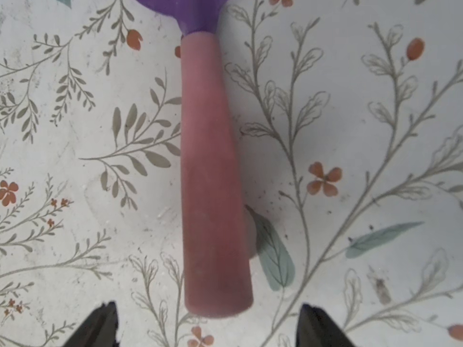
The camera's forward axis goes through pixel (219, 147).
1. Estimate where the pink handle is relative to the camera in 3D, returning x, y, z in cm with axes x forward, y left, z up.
(11.4, -0.2, -3.8)
